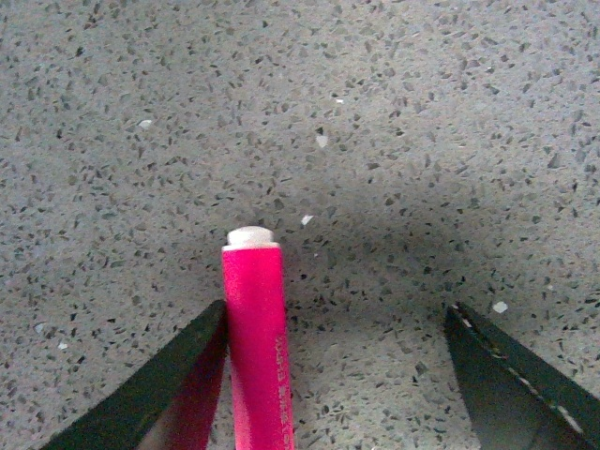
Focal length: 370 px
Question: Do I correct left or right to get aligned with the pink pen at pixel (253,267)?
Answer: Left.

